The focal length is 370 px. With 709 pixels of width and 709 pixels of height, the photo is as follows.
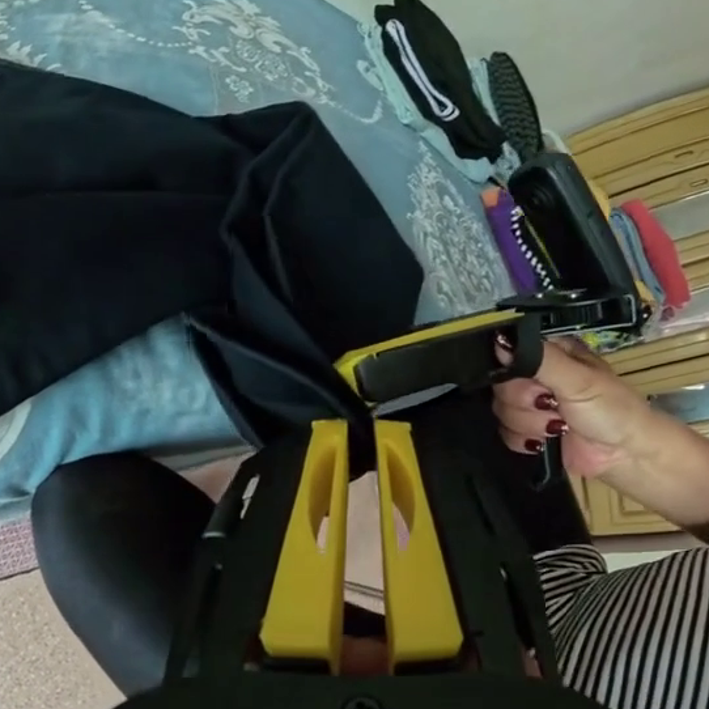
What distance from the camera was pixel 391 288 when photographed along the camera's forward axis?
46.2 cm

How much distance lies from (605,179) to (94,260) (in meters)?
2.169

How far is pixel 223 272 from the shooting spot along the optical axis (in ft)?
0.976

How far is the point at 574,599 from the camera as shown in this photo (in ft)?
0.996

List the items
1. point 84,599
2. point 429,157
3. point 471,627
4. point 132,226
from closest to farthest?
point 471,627 < point 84,599 < point 132,226 < point 429,157

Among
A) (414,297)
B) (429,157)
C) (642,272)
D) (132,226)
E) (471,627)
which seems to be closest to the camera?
(471,627)

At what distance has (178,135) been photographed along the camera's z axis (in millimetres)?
305

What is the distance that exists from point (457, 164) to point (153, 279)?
95.6 cm

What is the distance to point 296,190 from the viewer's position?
0.347 metres

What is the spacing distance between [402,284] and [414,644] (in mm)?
452

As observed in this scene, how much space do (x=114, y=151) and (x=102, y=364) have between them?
0.178 m

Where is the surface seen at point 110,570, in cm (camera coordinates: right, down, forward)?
(-16.6, 13.4, 18.3)

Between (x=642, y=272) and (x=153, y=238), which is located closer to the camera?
(x=153, y=238)

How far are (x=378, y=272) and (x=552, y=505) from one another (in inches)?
17.19

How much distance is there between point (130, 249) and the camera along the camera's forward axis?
251 mm

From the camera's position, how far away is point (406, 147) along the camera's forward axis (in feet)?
2.516

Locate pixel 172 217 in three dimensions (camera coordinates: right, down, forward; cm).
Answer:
(-14.6, -11.7, 27.5)

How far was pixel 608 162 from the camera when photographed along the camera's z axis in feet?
5.039

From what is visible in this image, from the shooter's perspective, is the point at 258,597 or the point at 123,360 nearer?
the point at 258,597

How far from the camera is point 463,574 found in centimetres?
6.5

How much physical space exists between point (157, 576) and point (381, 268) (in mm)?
392

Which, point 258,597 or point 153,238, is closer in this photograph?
point 258,597

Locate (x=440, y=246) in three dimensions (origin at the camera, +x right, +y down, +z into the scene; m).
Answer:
(0.165, -0.215, 0.707)
